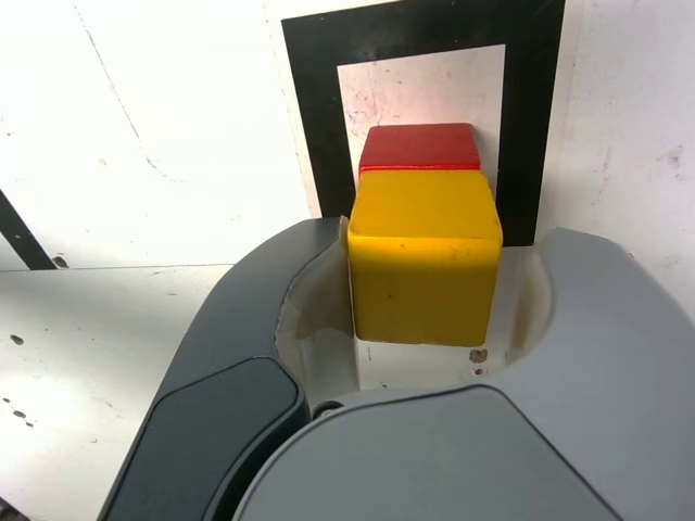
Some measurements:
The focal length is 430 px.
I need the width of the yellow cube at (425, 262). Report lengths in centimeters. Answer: 3.7 centimeters
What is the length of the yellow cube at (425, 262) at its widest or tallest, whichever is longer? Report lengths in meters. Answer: 0.053 meters
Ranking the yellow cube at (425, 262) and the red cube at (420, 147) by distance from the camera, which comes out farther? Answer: the red cube
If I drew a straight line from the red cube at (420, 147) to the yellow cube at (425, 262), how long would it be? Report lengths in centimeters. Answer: 5.9 centimeters
